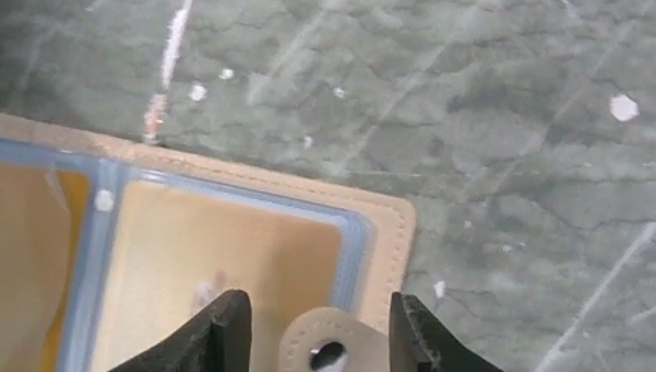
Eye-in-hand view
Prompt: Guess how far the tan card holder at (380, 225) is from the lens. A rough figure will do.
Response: 175 mm

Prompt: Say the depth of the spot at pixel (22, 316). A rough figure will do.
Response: 158 mm

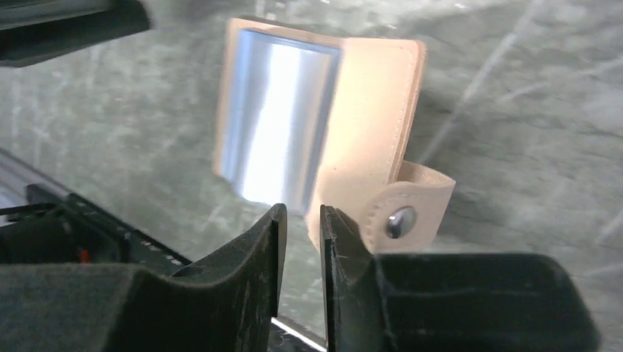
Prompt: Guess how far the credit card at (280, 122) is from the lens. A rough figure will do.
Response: 175 mm

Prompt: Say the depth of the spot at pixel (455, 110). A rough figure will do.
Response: 150 mm

